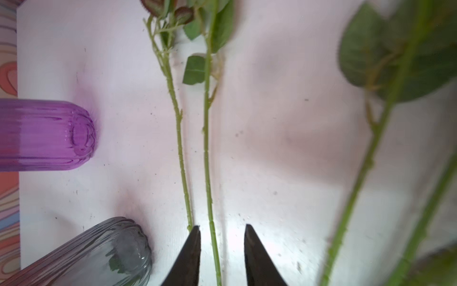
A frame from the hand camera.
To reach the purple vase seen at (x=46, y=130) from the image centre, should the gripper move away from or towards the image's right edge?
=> away from
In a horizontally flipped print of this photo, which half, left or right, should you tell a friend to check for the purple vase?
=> right
